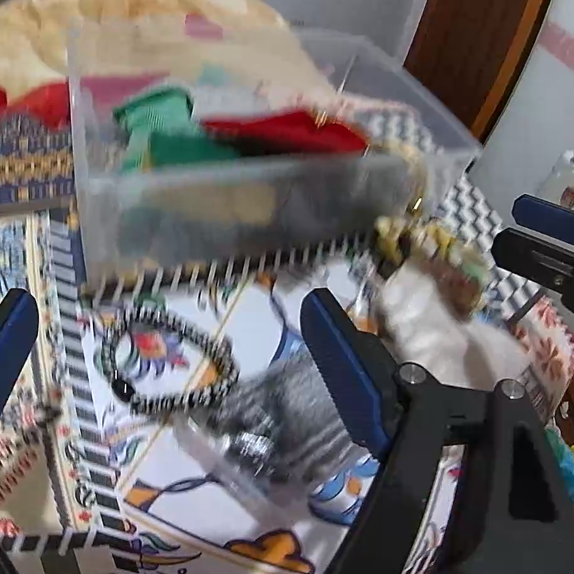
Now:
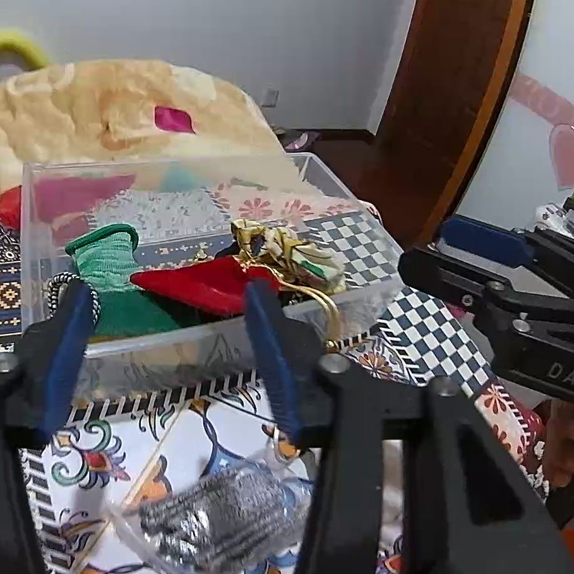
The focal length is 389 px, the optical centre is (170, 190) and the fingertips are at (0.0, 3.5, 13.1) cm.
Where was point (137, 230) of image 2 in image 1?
[192, 96]
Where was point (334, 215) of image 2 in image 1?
[381, 112]
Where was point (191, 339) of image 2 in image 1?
[267, 178]
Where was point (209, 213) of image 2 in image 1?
[253, 101]
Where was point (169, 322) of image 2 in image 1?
[243, 161]
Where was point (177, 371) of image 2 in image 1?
[238, 239]
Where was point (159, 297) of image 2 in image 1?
[230, 141]
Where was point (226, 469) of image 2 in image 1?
[299, 354]
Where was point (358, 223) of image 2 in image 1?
[405, 121]
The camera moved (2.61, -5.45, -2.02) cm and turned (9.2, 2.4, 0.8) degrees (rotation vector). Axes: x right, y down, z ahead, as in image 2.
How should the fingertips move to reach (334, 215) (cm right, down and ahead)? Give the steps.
Match in image 1: (381, 112)
Lens distortion: too large to triangulate
Depth by eye ≈ 31.8 cm
Right of the camera ≈ 14.4 cm
Down from the camera ≈ 2.2 cm
From the fingertips = (right, down, depth) - fingertips = (14.4, 2.2, 31.8) - (0.0, 3.5, 13.1) = (14.4, -1.3, 18.7) cm
Between the fingers? no
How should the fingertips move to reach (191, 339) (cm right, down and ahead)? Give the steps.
Match in image 1: (267, 178)
Lens distortion: too large to triangulate
Depth by eye ≈ 18.1 cm
Right of the camera ≈ 1.0 cm
Down from the camera ≈ 7.3 cm
From the fingertips = (right, down, depth) - fingertips = (1.0, 7.3, 18.1) - (0.0, 3.5, 13.1) = (1.0, 3.8, 5.0) cm
Between the fingers? no
